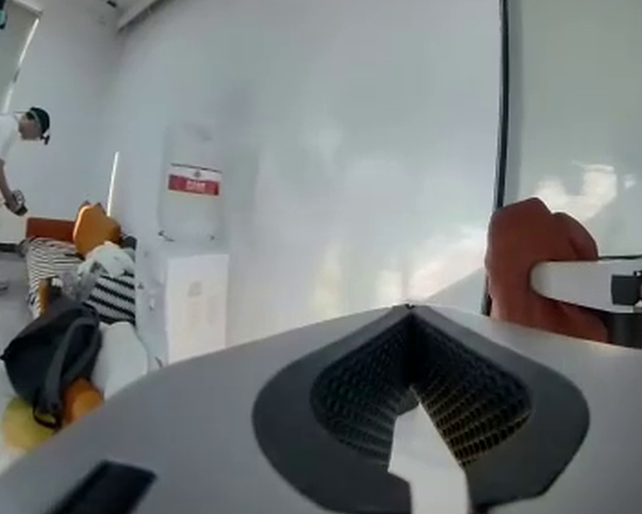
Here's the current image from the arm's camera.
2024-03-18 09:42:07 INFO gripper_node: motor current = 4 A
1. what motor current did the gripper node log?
4 A
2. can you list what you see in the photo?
there's a person in a cap, a pile of cushions and striped fabric, a dark bag, a white box-like unit with a red label above it, a hand, and part of the gripper.
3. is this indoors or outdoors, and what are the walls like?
indoors, with plain white walls
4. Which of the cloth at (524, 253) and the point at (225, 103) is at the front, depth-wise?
The cloth at (524, 253)
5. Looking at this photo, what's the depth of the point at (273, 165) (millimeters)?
1142 millimeters
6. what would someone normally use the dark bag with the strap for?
it's normally used for carrying personal belongings around.
